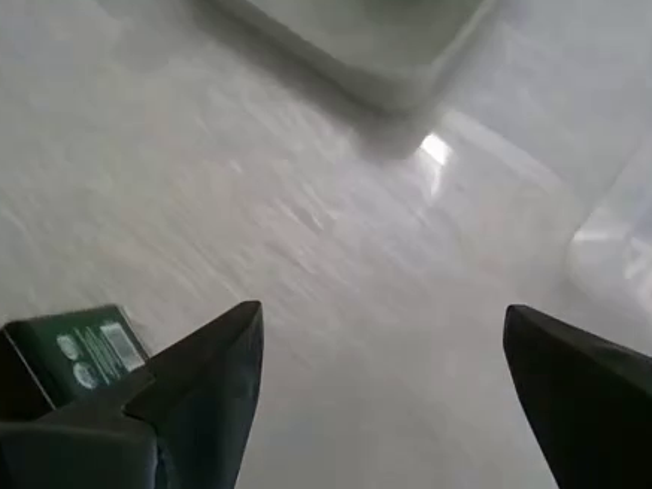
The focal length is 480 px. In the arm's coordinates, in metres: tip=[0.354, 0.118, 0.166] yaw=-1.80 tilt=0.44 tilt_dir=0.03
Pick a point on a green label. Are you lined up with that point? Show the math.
Green label: at (60, 361)
Spot straight below the gripper: (391, 290)
Offset right in the picture: about -0.151 m
Offset up in the picture: about -0.030 m
Picture right, in the arm's axes = (cos(yaw), sin(yaw)) = (cos(-1.80), sin(-1.80)) = (-0.227, -0.974)
Picture up, in the arm's axes = (-sin(yaw), cos(yaw)) = (0.974, -0.227)
Move = offset right * picture right + offset up * picture up = -0.151 * (-0.227, -0.974) + (-0.030) * (0.974, -0.227) = (0.005, 0.154) m
Target = tip + move = (0.354, 0.118) + (0.005, 0.154) = (0.359, 0.272) m
Distance to move = sqrt(0.005^2 + 0.154^2) = 0.154 m
Lined up (within 0.02 m)? 0.154 >= 0.02, so no
